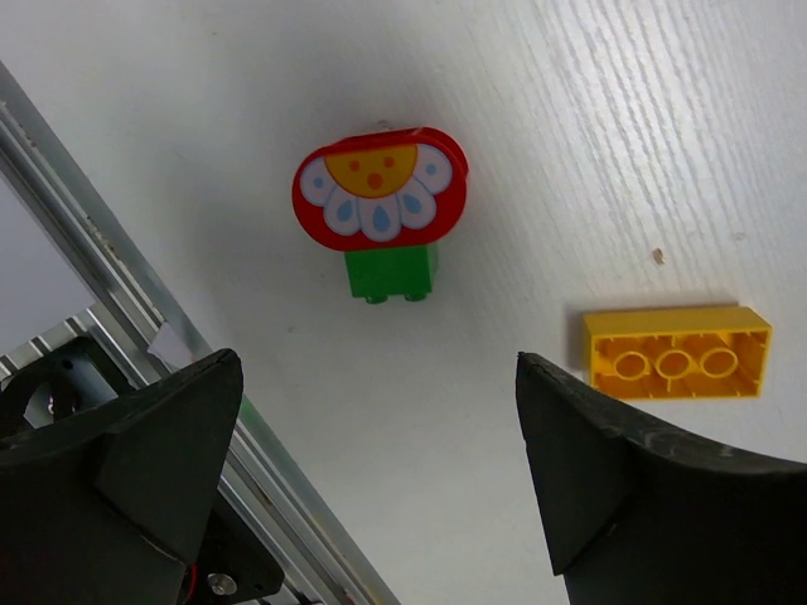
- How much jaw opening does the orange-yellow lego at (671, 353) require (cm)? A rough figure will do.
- ~4 centimetres
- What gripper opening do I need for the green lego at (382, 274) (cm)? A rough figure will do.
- ~2 centimetres
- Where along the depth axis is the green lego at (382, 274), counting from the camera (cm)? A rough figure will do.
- ~19 centimetres
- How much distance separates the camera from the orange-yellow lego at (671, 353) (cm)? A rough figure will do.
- ~20 centimetres
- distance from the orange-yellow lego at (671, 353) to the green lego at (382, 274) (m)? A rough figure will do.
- ~0.12 metres
